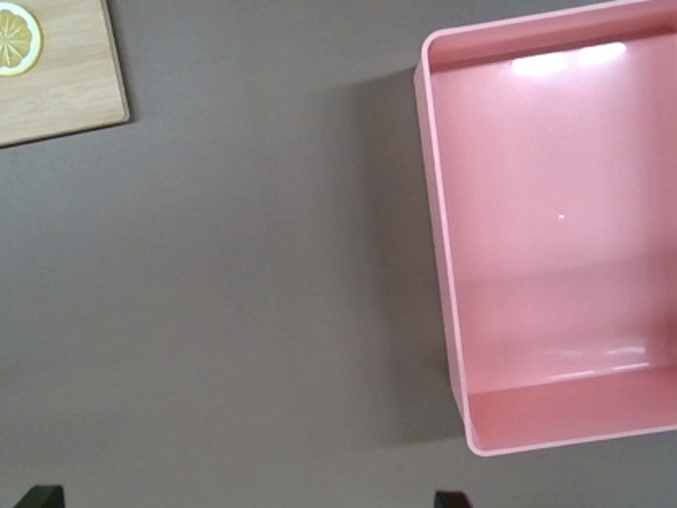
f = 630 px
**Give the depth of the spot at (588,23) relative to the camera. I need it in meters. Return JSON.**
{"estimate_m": 0.478}

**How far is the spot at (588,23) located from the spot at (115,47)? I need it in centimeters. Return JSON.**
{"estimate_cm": 37.7}

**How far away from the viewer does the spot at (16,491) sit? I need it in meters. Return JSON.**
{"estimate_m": 0.586}

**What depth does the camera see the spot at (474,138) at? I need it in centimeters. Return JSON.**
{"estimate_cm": 54.8}

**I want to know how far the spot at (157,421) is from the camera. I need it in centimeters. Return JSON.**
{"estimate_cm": 58.1}

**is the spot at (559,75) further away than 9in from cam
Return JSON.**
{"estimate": true}

